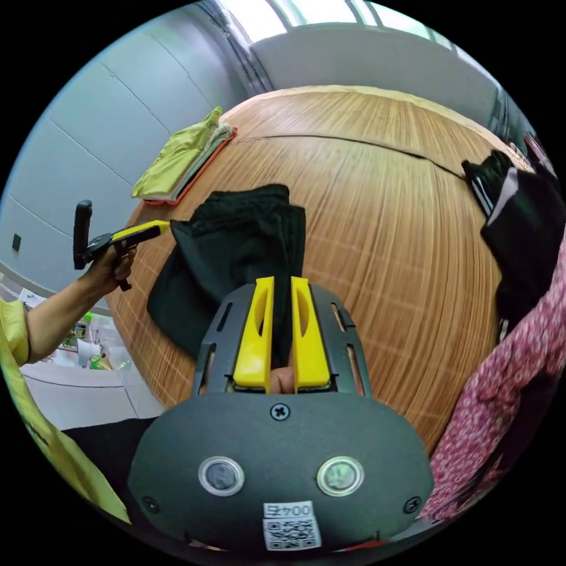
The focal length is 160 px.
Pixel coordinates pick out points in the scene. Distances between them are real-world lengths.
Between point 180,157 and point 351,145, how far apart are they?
0.494 meters

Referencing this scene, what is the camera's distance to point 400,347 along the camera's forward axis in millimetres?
157

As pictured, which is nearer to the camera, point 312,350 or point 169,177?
point 312,350

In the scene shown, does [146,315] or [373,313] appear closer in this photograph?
[373,313]

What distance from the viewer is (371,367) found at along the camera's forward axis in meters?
0.162

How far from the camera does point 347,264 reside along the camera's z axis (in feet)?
0.671

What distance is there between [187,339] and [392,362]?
0.301 metres

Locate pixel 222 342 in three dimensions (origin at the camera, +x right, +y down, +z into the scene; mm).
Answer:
(-29, 27, 71)

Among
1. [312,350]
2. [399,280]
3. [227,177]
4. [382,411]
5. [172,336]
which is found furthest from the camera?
[227,177]

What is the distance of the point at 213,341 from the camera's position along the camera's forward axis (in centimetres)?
7.2

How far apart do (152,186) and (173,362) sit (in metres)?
0.512

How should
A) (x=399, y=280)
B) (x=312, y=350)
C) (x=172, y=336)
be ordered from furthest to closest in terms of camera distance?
1. (x=172, y=336)
2. (x=399, y=280)
3. (x=312, y=350)

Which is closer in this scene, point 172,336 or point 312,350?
point 312,350

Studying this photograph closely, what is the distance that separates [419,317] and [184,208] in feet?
1.761

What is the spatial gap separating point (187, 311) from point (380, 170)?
42.9 centimetres

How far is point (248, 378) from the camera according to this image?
5.9 centimetres

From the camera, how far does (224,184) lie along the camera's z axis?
332 mm

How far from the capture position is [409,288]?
17.2 cm

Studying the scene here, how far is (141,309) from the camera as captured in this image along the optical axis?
30.7 centimetres

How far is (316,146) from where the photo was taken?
0.286 meters

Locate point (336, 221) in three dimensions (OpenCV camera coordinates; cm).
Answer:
(7.7, -9.4, 22.5)

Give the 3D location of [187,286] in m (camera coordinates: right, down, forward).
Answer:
(-0.175, 0.002, 0.268)
